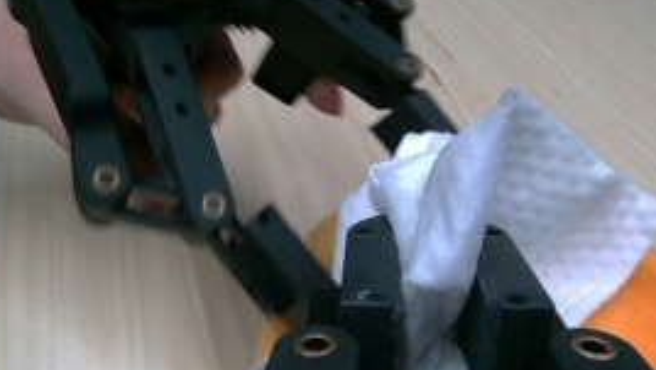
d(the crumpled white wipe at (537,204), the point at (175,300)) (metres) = 0.165
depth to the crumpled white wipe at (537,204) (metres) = 0.098
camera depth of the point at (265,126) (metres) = 0.312
